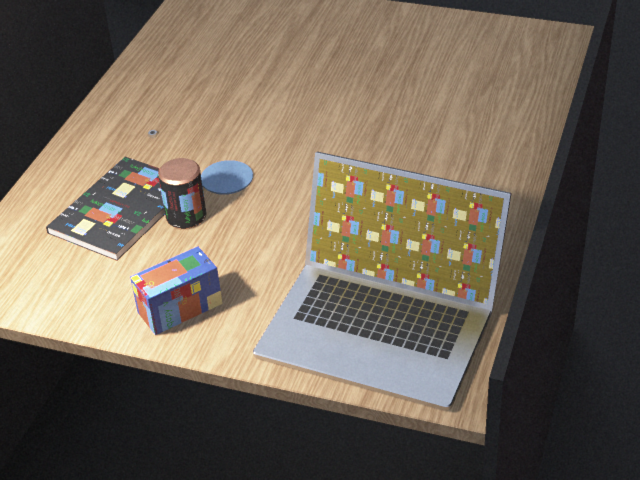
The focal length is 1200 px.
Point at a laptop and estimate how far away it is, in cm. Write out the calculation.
Position in the image: (391, 281)
Opposite edges: (357, 385), (416, 173)
Size in pixels = √((416 − 357)² + (385 − 173)²) = 220 px
Actual size ≈ 35.3 cm
Distance from the camera = focal length × actual size ÷ size in pixels = 1200 × 35.3 ÷ 220 = 192.5 cm
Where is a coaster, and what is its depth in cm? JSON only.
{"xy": [226, 177], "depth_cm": 225.5}
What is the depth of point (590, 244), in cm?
343.3
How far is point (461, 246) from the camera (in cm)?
192.9
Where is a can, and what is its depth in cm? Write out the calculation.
Position in the image: (182, 193)
Opposite edges: (176, 158), (188, 228)
Size in pixels = √((188 − 176)² + (228 − 158)²) = 71 px
Actual size ≈ 12.7 cm
Distance from the camera = focal length × actual size ÷ size in pixels = 1200 × 12.7 ÷ 71 = 214.6 cm
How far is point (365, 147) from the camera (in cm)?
231.1
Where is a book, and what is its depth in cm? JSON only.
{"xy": [113, 210], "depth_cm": 217.7}
